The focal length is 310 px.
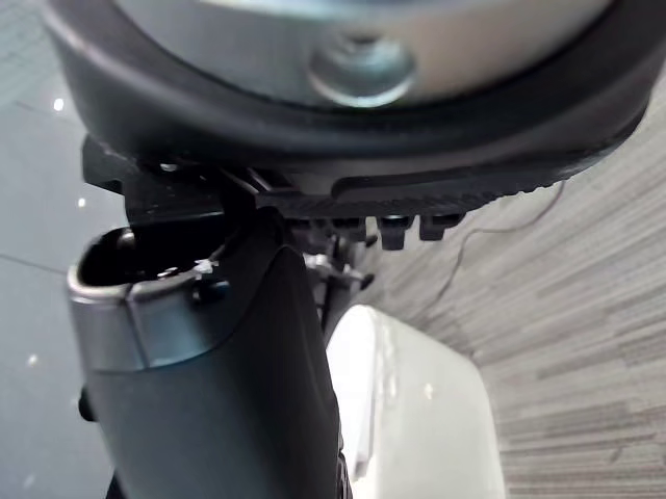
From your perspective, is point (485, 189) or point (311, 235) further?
point (311, 235)

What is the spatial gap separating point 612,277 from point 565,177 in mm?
823

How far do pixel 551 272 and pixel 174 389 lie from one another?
934 mm

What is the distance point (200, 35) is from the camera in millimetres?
45

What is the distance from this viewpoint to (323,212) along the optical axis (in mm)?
85

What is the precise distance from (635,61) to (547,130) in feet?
0.051

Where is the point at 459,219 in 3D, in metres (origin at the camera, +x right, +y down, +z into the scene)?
(0.036, -0.010, 0.094)

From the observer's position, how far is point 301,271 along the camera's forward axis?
0.257ft

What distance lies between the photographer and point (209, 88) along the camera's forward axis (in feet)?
0.172

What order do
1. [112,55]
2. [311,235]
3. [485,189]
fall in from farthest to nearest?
[311,235]
[485,189]
[112,55]

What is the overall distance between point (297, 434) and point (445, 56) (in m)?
0.077

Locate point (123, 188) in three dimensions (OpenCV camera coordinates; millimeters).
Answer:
(-42, -13, 61)

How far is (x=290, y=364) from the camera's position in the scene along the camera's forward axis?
6.9cm

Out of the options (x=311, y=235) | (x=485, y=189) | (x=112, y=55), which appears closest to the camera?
(x=112, y=55)

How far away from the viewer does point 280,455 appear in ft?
0.209

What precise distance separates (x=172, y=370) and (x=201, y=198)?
0.098 feet

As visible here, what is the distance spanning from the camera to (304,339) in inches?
2.96

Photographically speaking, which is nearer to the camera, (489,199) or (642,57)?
(642,57)

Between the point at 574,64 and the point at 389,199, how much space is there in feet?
0.131

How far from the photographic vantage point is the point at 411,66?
0.050 meters

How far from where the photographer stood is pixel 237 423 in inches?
2.22

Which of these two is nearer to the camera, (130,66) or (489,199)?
(130,66)

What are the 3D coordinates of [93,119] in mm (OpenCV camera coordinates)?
(-46, -25, 58)
